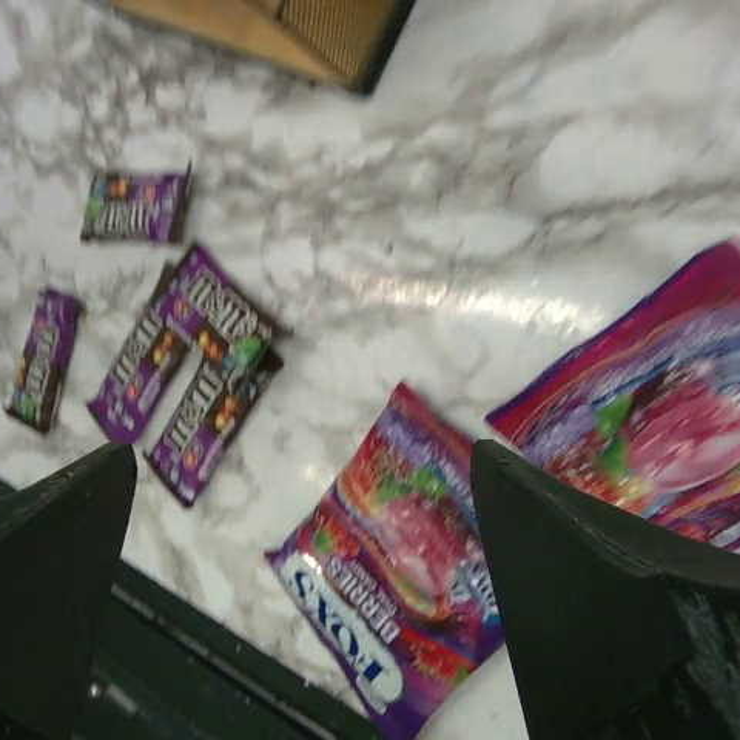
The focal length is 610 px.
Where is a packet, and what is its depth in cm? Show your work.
Pixel: (384, 569)
Edges: (327, 492), (494, 650)
Span in pixels = √((494 - 327)² + (650 - 492)²) = 230 px
Real span ≈ 11.9 cm
Distance = focal length × real span / span in pixels = 610 × 11.9 / 230 = 31.6 cm
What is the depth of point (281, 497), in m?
0.40
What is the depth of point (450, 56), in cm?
34.7
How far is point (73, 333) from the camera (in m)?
0.53
